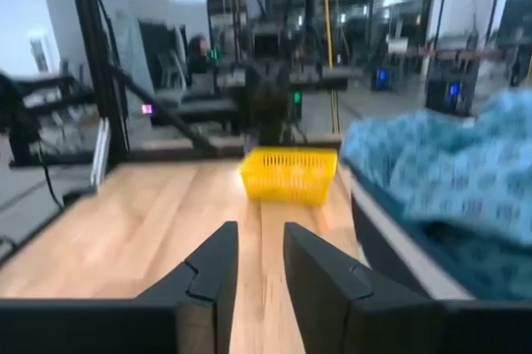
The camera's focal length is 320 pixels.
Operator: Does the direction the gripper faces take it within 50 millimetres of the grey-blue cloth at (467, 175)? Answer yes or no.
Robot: No
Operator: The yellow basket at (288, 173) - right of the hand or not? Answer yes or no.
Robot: Yes
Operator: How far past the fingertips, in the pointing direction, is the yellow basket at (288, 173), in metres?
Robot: 0.374 metres
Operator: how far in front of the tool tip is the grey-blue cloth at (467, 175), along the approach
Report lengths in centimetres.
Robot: 6.4 centimetres
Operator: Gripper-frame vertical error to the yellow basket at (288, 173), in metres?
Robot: Down 0.110 metres
